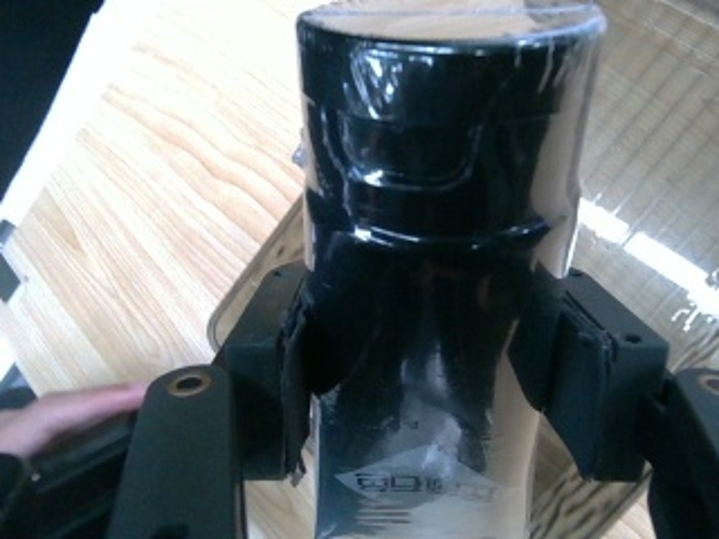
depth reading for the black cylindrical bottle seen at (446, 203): 6.6cm
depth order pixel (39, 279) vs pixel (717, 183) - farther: Pixel (39, 279)
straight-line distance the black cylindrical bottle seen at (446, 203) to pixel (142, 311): 30.8cm
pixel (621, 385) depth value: 6.9cm
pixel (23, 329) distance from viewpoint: 37.5cm
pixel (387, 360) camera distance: 7.7cm
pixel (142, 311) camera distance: 32.9cm
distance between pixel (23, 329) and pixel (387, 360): 39.3cm
